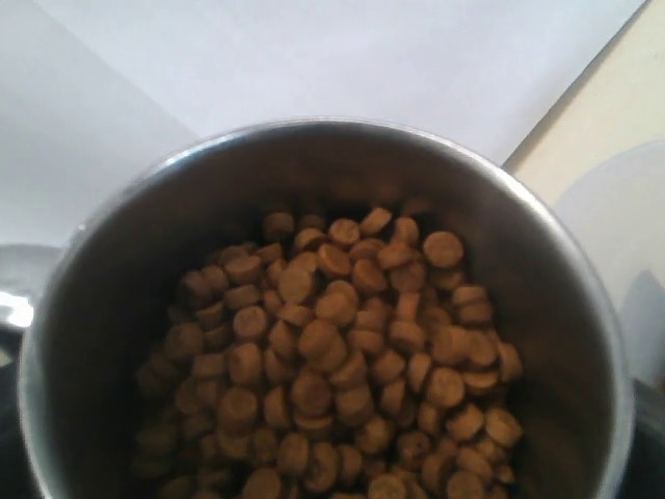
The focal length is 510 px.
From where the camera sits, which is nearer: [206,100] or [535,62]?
[206,100]

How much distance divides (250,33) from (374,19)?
79mm

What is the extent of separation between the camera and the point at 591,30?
1.229ft

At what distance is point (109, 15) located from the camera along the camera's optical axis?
26.8cm

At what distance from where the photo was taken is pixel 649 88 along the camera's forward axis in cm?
34.9

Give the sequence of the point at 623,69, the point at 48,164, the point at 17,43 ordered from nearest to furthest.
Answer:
the point at 17,43 → the point at 48,164 → the point at 623,69

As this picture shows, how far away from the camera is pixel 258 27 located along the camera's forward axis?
29.8cm

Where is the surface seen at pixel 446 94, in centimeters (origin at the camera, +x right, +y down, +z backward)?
(8.2, -9.4, -36.5)

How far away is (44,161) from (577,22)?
36.3 centimetres

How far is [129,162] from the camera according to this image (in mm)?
313

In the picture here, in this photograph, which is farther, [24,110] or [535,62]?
[535,62]

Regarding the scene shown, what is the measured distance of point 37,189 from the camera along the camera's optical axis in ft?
1.004

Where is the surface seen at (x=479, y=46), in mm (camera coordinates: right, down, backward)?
(102, -124, -355)

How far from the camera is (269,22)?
29.9 centimetres

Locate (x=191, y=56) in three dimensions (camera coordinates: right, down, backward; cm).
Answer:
(-7.9, -9.6, -29.2)

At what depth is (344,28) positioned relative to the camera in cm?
31.7

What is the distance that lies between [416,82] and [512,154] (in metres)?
0.108

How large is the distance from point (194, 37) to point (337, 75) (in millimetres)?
90

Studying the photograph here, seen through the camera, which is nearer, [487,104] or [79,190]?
[79,190]

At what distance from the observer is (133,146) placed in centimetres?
30.8

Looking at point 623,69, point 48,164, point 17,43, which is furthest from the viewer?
point 623,69

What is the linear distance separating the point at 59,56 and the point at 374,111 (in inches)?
7.46

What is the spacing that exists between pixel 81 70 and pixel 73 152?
5.0 cm
